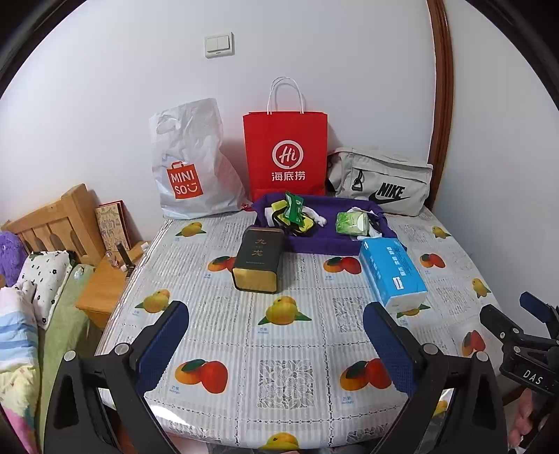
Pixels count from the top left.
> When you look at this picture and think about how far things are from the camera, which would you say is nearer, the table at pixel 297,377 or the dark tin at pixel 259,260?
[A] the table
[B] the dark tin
[A] the table
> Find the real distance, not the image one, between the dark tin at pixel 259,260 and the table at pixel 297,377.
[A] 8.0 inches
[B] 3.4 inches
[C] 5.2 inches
[A] 8.0 inches
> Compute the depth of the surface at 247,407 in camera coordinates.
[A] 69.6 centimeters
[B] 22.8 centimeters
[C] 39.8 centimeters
[B] 22.8 centimeters
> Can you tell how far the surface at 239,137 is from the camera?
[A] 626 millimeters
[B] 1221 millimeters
[A] 626 millimeters
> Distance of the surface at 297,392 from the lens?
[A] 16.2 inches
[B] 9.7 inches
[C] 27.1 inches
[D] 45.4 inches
[B] 9.7 inches
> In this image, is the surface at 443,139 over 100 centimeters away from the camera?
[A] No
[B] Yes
[A] No
